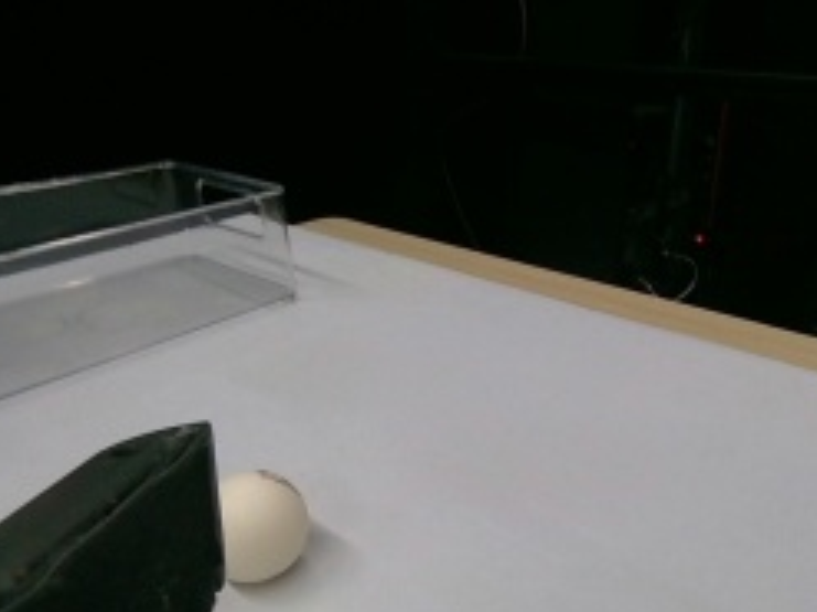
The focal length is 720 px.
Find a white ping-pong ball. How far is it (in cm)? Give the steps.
Position in the image: (259, 501)
Endpoints: (260, 470), (270, 576)
Span in pixels = sqrt((270 - 260)^2 + (576 - 470)^2) = 106 px
Real span ≈ 3.7 cm
Depth = focal length * real span / span in pixels = 720 * 3.7 / 106 = 25.1 cm
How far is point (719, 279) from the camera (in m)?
1.593
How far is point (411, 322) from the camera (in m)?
0.462
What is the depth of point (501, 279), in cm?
55.1
